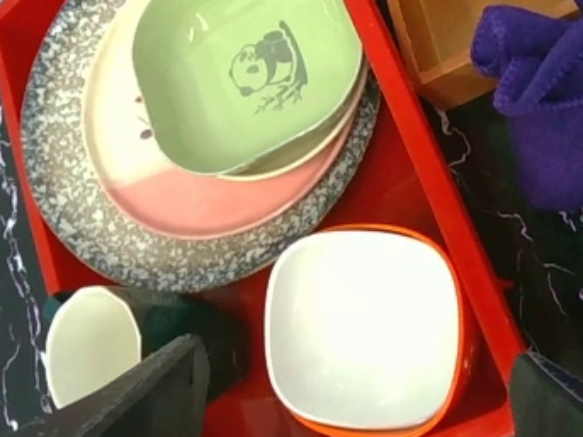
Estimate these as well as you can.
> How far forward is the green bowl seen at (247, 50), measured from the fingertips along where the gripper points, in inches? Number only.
12.5
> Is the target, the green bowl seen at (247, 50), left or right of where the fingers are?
left
